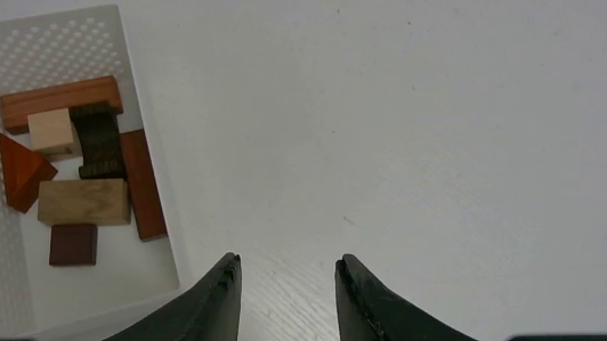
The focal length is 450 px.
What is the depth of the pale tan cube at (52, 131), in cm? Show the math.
Real span ≈ 3.7 cm
Opposite edges: (49, 112), (58, 160)
Span in pixels = sqrt((58 - 49)^2 + (160 - 112)^2) = 49 px
Depth = focal length * real span / span in pixels = 450 * 3.7 / 49 = 34.0 cm
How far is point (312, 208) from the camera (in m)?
0.377
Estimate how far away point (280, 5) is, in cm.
43.0
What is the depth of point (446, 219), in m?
0.390
